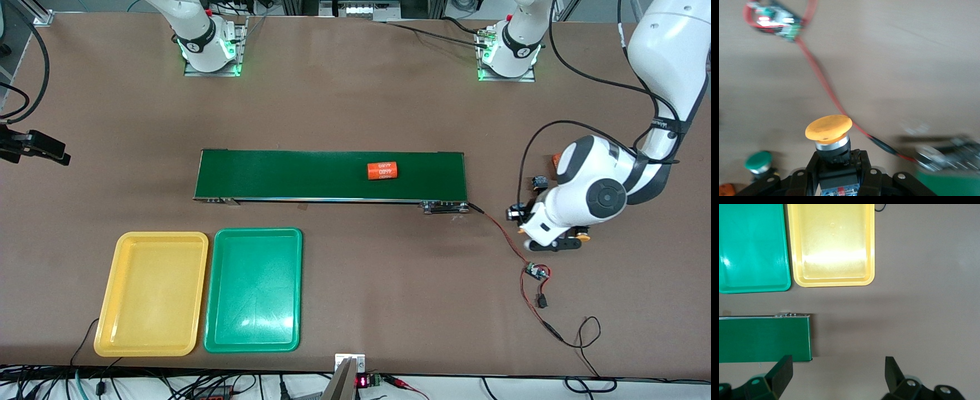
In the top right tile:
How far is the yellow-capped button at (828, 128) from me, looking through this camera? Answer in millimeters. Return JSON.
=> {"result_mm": 126}
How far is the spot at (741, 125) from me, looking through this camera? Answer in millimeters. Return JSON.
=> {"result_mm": 260}
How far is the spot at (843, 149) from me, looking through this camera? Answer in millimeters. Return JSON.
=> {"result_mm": 126}
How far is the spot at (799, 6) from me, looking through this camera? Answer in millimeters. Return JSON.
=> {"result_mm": 209}
